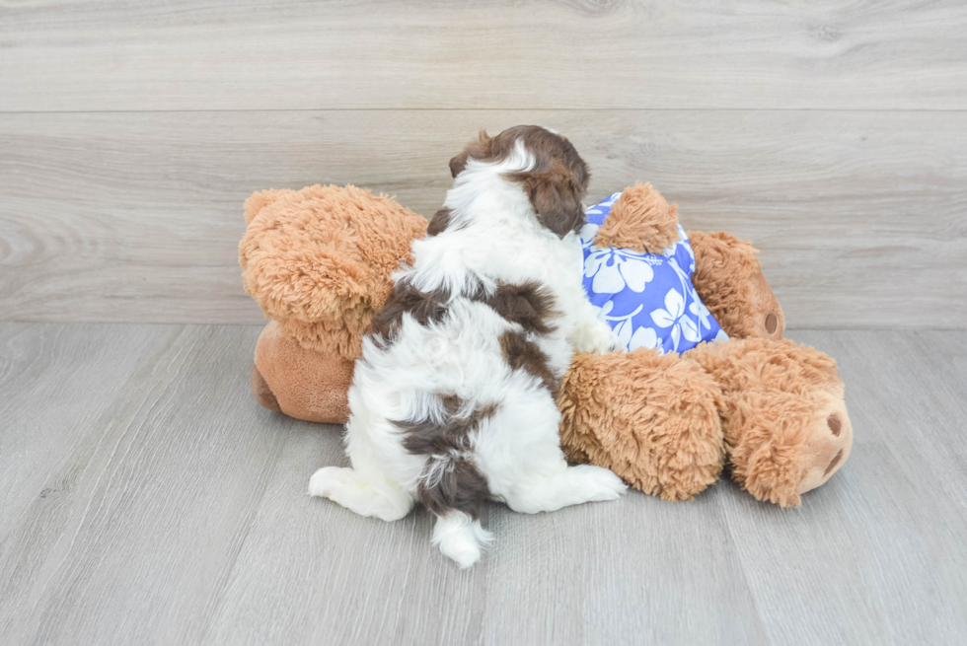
The span of the puppy at pixel (478, 353) along its longest direction is 0.258 meters.
The width of the puppy at pixel (478, 353) is 0.147 meters.
Between the blue floral shirt at pixel (645, 291) and the puppy at pixel (478, 353), the distance is 0.143 meters.
Taking its longest dimension, the teddy bear at pixel (599, 392) measures about 0.404 meters.
Depth comparison of the puppy at pixel (478, 353) and the blue floral shirt: the farther is the blue floral shirt.
